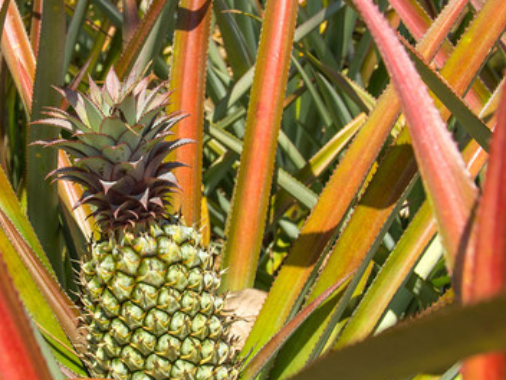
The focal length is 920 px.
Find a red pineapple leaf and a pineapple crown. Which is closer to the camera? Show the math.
Red pineapple leaf: at (275, 43), depth ≈ 72.8 cm
Pineapple crown: at (118, 150), depth ≈ 60.8 cm
Compare the depths: 60.8 < 72.8
Closer to the camera: pineapple crown
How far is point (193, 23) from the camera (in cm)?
76.7
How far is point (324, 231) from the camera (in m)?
0.67
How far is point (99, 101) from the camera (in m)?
0.63
